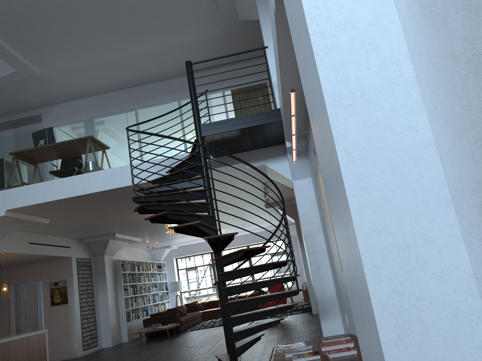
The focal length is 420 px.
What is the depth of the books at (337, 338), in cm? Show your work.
Endpoints: (321, 340), (349, 335)
True size ~ 27.4 cm
Apparent size = sqrt((349 - 321)**2 + (340 - 335)**2) = 28 px
Depth = focal length * true size / apparent size = 420 * 27.4 / 28 = 411.0 cm
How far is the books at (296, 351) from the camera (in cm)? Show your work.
Endpoints: (284, 353), (312, 347)
True size ~ 25.7 cm
Apparent size = sqrt((312 - 284)**2 + (353 - 347)**2) = 29 px
Depth = focal length * true size / apparent size = 420 * 25.7 / 29 = 372.2 cm
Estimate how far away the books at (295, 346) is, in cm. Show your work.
Endpoints: (282, 348), (304, 343)
True size ~ 21.7 cm
Apparent size = sqrt((304 - 282)**2 + (348 - 343)**2) = 23 px
Depth = focal length * true size / apparent size = 420 * 21.7 / 23 = 396.3 cm
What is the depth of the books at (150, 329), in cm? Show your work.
Endpoints: (142, 330), (157, 327)
True size ~ 43.3 cm
Apparent size = sqrt((157 - 142)**2 + (330 - 327)**2) = 15 px
Depth = focal length * true size / apparent size = 420 * 43.3 / 15 = 1212.4 cm
